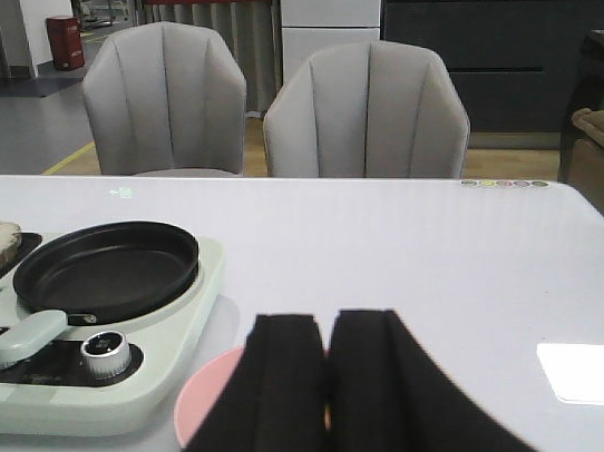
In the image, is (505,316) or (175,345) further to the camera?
(505,316)

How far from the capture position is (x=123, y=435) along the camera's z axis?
17.20 inches

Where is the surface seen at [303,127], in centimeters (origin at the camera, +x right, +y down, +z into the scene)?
(0.4, -23.9, 131.9)

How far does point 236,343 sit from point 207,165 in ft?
4.484

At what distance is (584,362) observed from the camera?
50.2 cm

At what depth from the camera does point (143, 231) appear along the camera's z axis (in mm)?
591

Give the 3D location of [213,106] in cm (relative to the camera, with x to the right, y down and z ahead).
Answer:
(-28.1, -38.0, 173.4)

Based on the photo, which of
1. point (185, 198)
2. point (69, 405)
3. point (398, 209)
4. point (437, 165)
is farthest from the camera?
point (437, 165)

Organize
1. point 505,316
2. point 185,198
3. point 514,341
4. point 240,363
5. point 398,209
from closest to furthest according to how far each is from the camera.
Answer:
point 240,363 < point 514,341 < point 505,316 < point 398,209 < point 185,198

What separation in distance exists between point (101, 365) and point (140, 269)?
0.160 metres

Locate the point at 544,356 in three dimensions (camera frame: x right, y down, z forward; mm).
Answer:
(224, 121, 511)

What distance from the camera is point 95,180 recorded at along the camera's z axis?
935 mm

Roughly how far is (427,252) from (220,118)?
1184 mm

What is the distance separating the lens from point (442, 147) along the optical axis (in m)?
1.232

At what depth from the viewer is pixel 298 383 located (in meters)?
0.089

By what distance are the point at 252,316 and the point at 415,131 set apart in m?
0.851

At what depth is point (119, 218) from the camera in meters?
0.794

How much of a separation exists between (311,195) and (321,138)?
1.687 ft

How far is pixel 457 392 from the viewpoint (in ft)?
0.268

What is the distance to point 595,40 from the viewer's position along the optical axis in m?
1.967

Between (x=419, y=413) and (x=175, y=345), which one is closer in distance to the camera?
(x=419, y=413)

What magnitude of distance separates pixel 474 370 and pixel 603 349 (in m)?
0.132

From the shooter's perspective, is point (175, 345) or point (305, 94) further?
point (305, 94)
